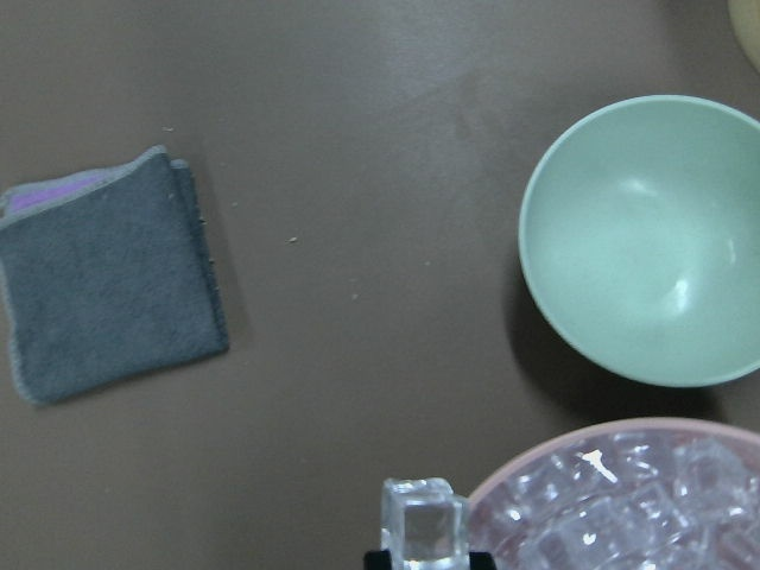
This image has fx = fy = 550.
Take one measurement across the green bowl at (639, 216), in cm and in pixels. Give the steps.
Real size ~ 13.1 cm
Opposite edges: (639, 97), (639, 380)
Size in the image = 380 - 97 = 283 px
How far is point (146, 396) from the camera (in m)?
0.32
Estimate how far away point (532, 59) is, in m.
0.32
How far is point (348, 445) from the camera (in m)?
0.30
